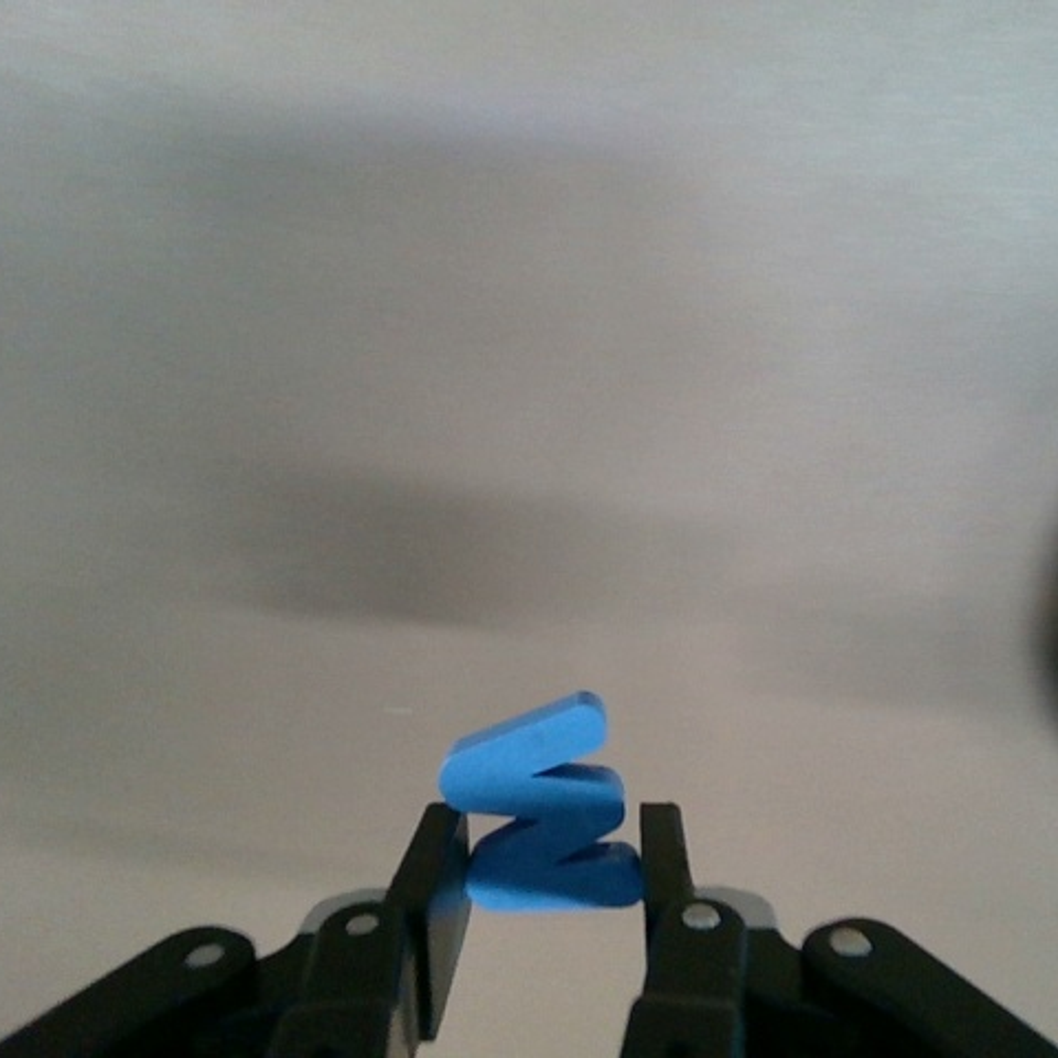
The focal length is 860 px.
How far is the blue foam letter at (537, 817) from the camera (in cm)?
15.4
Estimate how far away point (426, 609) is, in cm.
26.6
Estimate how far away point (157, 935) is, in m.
0.330
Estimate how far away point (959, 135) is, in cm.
20.7
